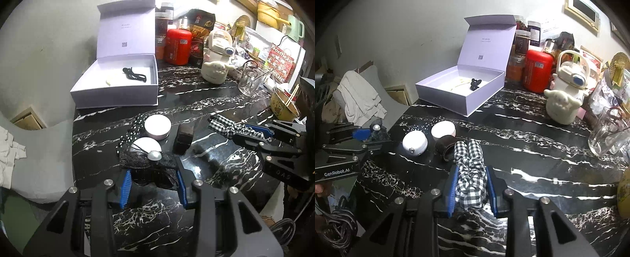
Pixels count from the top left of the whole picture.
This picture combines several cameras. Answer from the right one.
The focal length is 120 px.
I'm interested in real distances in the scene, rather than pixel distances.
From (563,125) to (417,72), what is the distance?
0.885 m

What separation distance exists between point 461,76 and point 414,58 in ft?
1.457

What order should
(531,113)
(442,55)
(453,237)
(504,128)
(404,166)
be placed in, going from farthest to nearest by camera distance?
(442,55) → (531,113) → (504,128) → (404,166) → (453,237)

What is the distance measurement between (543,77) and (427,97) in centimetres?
40.4

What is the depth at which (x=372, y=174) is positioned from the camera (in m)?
0.195

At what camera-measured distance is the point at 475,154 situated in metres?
0.136

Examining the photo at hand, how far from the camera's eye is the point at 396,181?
0.620 feet

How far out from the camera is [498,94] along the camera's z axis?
0.379 metres

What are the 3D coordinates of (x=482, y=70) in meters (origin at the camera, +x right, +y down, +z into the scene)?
(0.045, -0.254, 0.419)

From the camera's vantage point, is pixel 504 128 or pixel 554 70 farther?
pixel 554 70

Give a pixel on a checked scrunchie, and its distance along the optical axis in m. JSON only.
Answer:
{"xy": [470, 174], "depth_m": 0.107}

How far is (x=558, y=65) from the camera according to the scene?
0.196 meters

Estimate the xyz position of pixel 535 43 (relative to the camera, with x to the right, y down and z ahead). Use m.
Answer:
(0.261, -0.379, 0.334)

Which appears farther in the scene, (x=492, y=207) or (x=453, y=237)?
(x=453, y=237)

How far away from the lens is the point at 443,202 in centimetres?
6.8

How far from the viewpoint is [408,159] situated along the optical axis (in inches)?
8.81

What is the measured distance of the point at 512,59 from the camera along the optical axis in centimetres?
38.0

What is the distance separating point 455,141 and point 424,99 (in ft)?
0.847
